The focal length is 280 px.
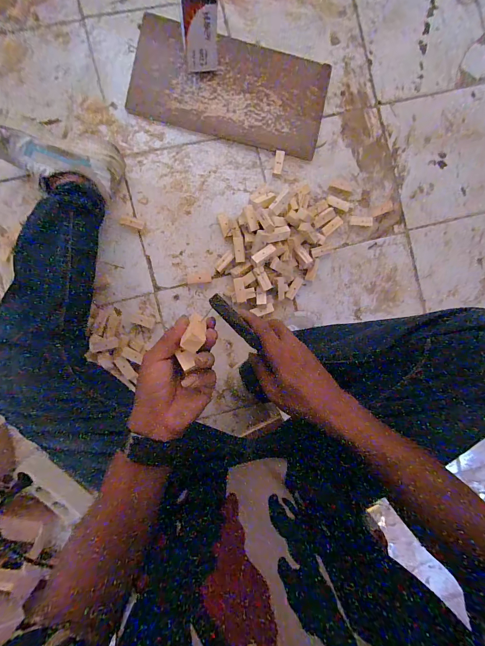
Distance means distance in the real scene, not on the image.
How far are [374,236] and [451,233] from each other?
0.192 meters

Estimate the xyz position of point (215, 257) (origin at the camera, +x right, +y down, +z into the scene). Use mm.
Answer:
(-60, -146, 622)

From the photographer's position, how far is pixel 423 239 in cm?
67.1

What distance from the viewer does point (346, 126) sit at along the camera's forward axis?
63.9 centimetres

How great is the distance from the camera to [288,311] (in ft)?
2.092

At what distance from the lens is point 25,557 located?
0.516 meters

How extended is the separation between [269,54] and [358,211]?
387mm

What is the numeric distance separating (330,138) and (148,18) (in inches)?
17.78

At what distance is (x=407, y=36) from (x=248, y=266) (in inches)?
24.97

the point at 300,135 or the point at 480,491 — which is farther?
the point at 480,491

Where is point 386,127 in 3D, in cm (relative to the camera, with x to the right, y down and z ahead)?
(33.0, -44.9, 64.8)

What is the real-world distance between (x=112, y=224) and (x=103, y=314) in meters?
0.194

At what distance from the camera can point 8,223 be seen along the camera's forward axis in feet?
1.906

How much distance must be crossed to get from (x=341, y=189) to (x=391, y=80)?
0.880ft

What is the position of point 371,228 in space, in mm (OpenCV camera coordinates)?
(296, -220, 652)

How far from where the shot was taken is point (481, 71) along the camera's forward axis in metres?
0.650

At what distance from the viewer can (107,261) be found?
0.603 m

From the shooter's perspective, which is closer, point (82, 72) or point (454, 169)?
point (82, 72)

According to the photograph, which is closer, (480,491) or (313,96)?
(313,96)

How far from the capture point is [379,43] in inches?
24.95

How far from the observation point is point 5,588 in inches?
19.57
